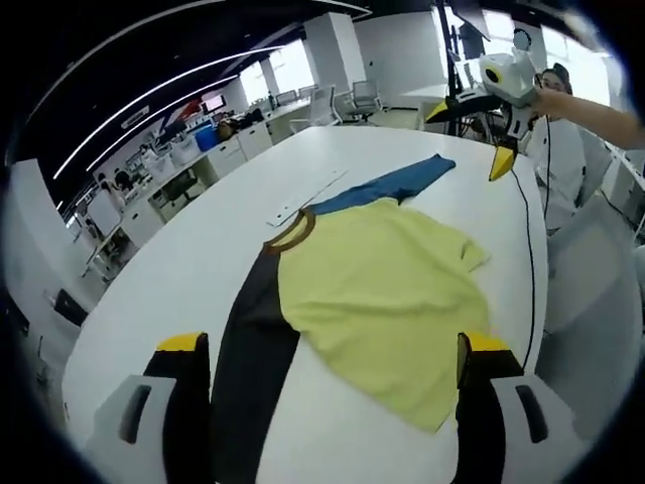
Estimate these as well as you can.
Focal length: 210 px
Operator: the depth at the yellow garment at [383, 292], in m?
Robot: 0.305 meters.
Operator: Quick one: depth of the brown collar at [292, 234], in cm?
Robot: 44.9 centimeters.
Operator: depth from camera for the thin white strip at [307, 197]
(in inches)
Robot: 21.7 inches.
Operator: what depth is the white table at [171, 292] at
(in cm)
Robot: 41.4 centimeters.
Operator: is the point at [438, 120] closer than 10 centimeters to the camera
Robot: No.
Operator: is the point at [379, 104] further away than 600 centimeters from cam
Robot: No.
